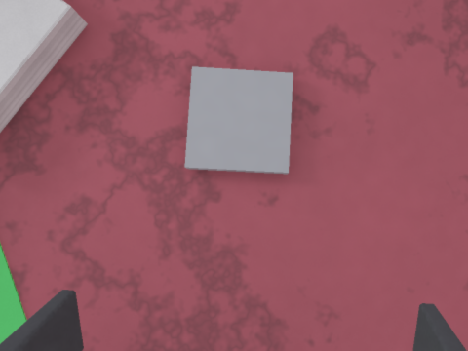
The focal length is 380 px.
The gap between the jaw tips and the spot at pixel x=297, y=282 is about 10 cm.
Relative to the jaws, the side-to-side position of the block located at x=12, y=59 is 12 cm left.
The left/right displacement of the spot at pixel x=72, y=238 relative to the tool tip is 10 cm left.
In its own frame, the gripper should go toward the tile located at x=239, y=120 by 2 cm left and 4 cm up.
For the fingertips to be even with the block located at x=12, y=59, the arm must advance 10 cm.
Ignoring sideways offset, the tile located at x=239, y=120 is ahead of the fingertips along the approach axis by 11 cm.
